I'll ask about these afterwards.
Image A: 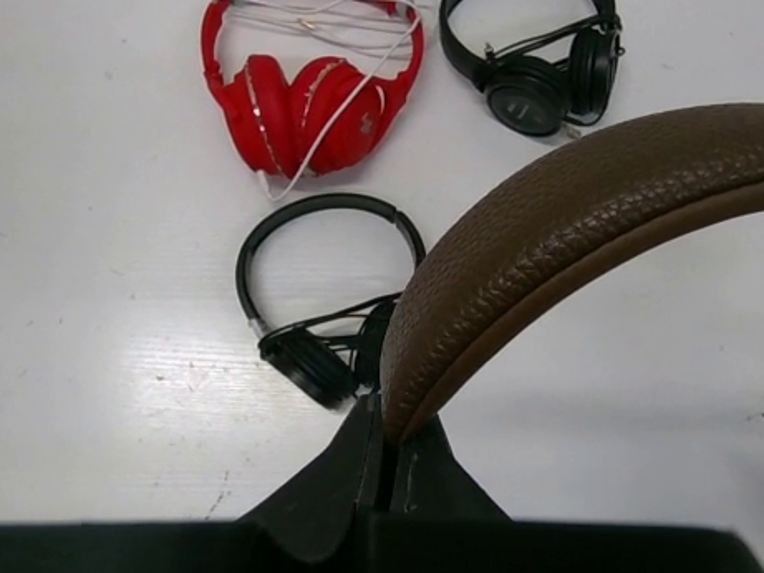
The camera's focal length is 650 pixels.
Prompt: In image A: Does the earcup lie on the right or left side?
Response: Right

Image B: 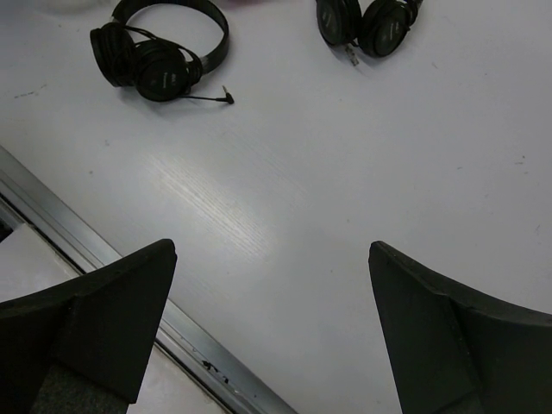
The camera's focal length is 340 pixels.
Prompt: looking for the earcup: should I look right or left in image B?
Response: Left

